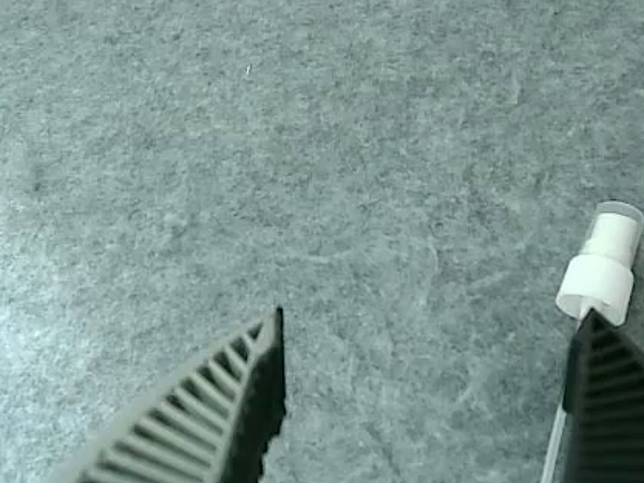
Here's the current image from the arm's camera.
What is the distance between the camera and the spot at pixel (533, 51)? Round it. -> It's roughly 11 in from the lens.
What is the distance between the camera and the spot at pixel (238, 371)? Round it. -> It's roughly 4 in from the lens.
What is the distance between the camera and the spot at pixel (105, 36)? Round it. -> It's roughly 13 in from the lens.
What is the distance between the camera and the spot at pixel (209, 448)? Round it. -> It's roughly 4 in from the lens.
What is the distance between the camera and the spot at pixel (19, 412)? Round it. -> It's roughly 10 in from the lens.
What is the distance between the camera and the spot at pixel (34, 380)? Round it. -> It's roughly 11 in from the lens.
